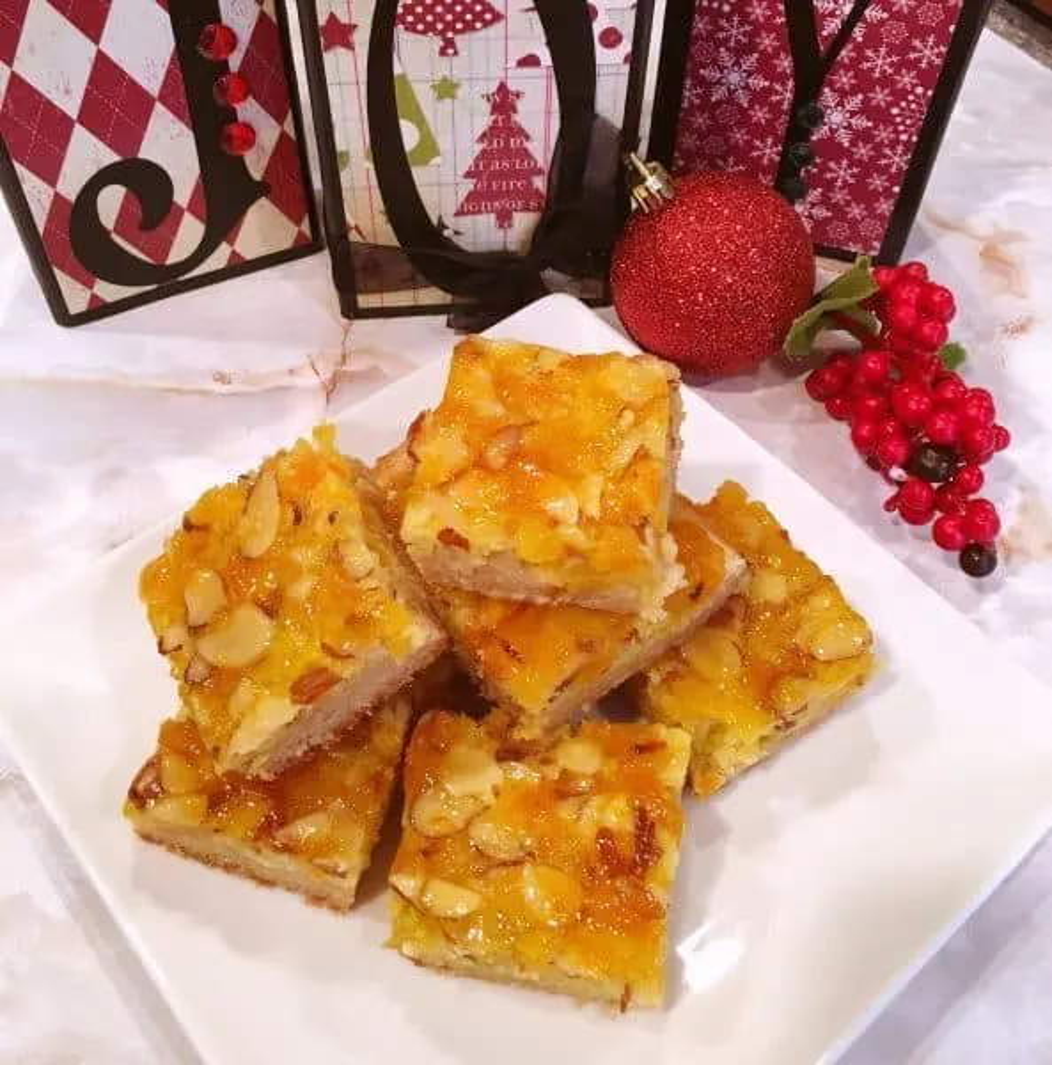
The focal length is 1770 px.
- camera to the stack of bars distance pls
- 0.373 metres.
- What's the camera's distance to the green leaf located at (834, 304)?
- 0.450 metres.
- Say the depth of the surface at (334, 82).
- 0.425 metres.
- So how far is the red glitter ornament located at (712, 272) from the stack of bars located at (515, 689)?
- 0.129 metres.
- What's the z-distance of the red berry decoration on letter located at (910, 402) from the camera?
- 0.448 metres.
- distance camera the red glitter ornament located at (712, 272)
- 0.442 metres.
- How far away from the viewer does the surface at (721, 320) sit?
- 0.449 metres.
